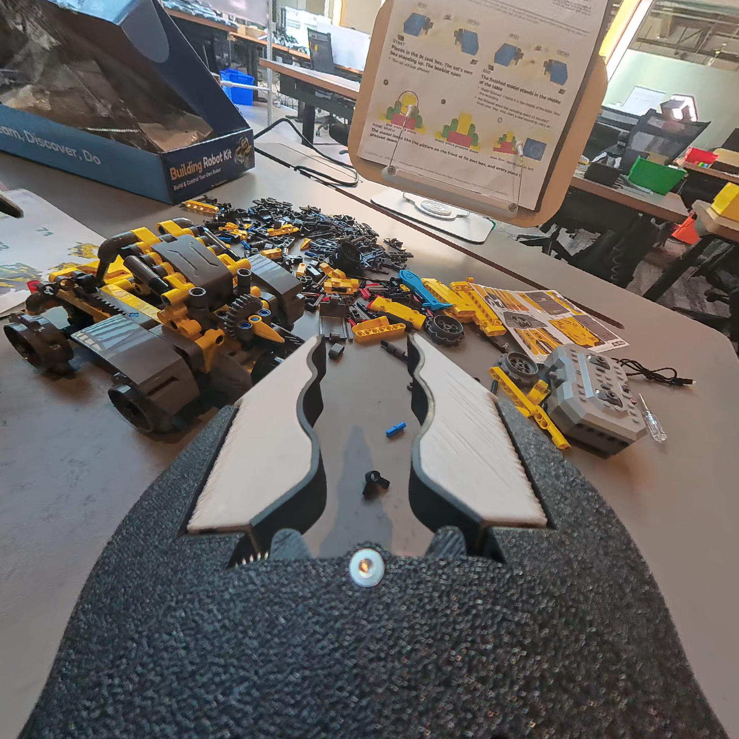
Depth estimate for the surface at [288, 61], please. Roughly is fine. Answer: 162 inches
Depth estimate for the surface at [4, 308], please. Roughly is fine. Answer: 9 inches
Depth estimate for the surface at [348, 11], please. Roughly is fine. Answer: 185 inches
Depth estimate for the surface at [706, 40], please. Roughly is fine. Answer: 156 inches
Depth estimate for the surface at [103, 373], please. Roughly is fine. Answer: 8 inches
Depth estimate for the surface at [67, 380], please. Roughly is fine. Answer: 8 inches
